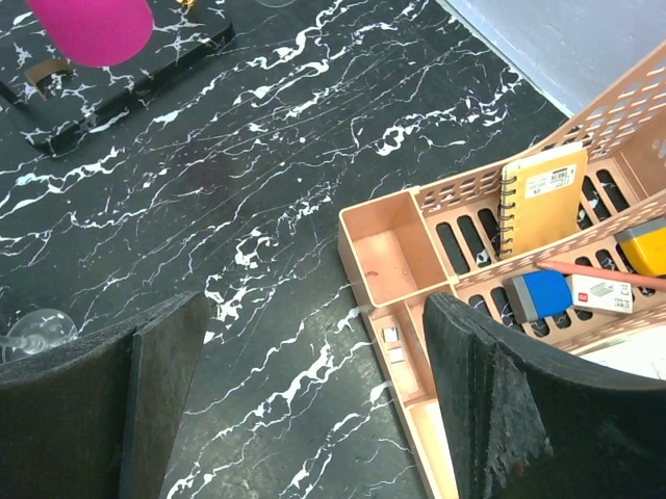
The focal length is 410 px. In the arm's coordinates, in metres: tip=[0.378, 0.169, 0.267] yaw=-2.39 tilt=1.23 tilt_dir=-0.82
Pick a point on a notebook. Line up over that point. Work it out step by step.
Notebook: pixel (542, 184)
Spot straight below the gripper: (321, 361)
Offset right in the picture ≈ 0.195 m
Offset up in the picture ≈ 0.140 m
Picture right, in the arm's axes = (cos(yaw), sin(yaw)) = (cos(-2.39), sin(-2.39)) = (-0.731, -0.683)
Picture up, in the arm's axes = (-sin(yaw), cos(yaw)) = (0.683, -0.731)
Move = offset right * picture right + offset up * picture up = 0.195 * (-0.731, -0.683) + 0.140 * (0.683, -0.731) = (-0.047, -0.236) m
Target = tip + move = (0.378, 0.169) + (-0.047, -0.236) = (0.331, -0.067) m
Distance to move = sqrt((-0.047)^2 + (-0.236)^2) = 0.241 m
Already lined up (within 0.02 m)? 0.241 >= 0.02, so no
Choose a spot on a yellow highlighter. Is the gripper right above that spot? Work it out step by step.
Yellow highlighter: pixel (641, 241)
Spot straight below the gripper: (321, 361)
Offset right in the picture ≈ 0.308 m
Offset up in the picture ≈ 0.105 m
Picture right, in the arm's axes = (cos(yaw), sin(yaw)) = (cos(-2.39), sin(-2.39)) = (-0.731, -0.683)
Picture up, in the arm's axes = (-sin(yaw), cos(yaw)) = (0.683, -0.731)
Move = offset right * picture right + offset up * picture up = 0.308 * (-0.731, -0.683) + 0.105 * (0.683, -0.731) = (-0.153, -0.287) m
Target = tip + move = (0.378, 0.169) + (-0.153, -0.287) = (0.225, -0.118) m
Distance to move = sqrt((-0.153)^2 + (-0.287)^2) = 0.325 m
Lined up (within 0.02 m)? 0.325 >= 0.02, so no
